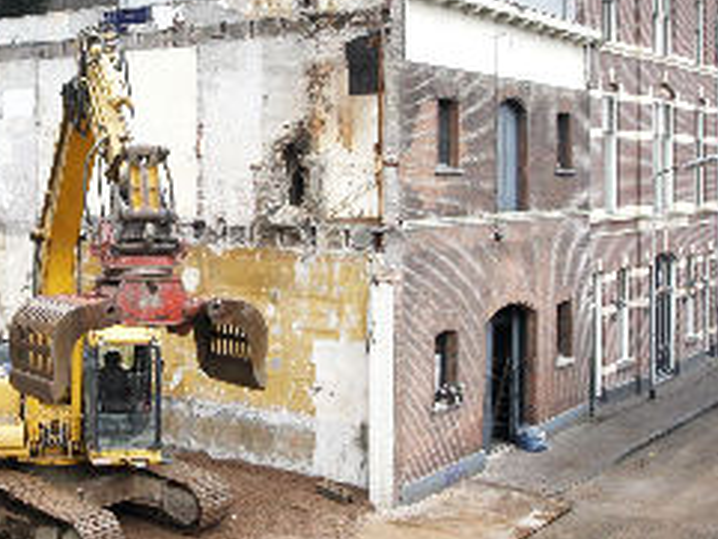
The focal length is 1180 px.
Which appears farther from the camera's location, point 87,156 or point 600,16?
point 600,16

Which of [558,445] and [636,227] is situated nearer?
[558,445]

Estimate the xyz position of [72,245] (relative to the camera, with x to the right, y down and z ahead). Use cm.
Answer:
(-411, -34, 1662)

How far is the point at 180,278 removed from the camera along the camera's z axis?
14.2m

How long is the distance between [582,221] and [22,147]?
11.5 metres

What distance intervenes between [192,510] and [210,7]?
8.56 metres

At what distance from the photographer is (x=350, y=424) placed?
18.5m

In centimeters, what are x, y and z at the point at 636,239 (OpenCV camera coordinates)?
(623, -71, 2758)

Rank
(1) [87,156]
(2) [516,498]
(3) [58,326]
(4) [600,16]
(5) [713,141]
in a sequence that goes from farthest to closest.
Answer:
(5) [713,141]
(4) [600,16]
(2) [516,498]
(1) [87,156]
(3) [58,326]

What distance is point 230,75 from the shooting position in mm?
19609

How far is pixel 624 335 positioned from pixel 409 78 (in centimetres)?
1092

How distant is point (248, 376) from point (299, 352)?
4.41 meters

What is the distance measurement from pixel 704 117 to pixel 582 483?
47.6ft

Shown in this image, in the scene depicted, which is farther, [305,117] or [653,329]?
[653,329]

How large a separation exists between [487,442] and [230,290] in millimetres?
5422

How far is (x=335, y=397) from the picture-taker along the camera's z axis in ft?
61.1

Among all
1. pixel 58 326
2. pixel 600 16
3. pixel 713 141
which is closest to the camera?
pixel 58 326

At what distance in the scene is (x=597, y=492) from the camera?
20.1 meters

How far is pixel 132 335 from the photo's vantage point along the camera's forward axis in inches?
614

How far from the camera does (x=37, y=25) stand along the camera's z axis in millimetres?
22558

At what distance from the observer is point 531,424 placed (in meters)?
22.8

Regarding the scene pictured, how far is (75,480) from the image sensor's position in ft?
52.3

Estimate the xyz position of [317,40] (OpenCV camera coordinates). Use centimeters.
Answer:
(-68, -368, 1876)
